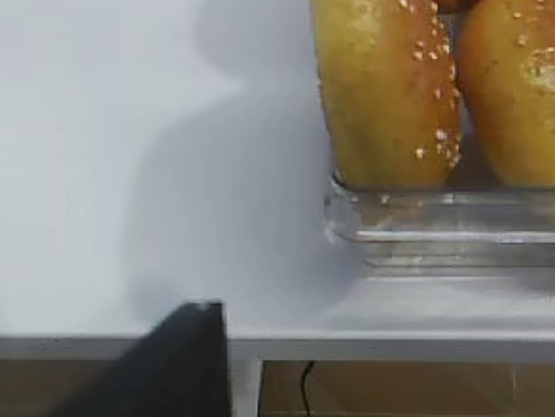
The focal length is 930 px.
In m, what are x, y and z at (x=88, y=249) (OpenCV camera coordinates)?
(-0.060, 0.013, 0.311)

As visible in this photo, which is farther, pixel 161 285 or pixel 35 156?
pixel 35 156

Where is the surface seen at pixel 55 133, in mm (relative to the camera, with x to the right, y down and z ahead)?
(-77, -26, 338)

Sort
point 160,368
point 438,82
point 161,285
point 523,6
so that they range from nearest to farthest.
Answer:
point 160,368, point 438,82, point 523,6, point 161,285

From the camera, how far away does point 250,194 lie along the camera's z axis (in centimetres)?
31.6

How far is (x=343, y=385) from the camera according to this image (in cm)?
127.5

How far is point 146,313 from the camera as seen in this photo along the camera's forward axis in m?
0.296

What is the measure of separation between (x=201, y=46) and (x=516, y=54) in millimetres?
133

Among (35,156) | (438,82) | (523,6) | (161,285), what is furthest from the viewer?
(35,156)

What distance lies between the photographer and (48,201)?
0.323 meters

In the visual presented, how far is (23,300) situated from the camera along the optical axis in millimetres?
303

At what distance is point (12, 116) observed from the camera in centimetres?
34.4

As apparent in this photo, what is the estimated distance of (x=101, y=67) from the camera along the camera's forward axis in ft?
1.159

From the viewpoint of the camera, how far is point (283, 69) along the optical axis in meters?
0.344

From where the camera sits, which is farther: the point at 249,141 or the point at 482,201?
the point at 249,141

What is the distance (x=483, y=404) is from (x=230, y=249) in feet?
3.303

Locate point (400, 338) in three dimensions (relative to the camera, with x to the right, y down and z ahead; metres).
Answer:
(0.038, 0.040, 0.282)

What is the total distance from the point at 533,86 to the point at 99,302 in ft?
0.489

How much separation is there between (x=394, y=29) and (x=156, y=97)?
131 mm

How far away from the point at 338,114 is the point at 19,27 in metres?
0.177

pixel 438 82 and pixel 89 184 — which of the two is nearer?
pixel 438 82

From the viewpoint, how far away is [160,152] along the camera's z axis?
1.080 ft

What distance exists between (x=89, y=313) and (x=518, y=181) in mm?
138
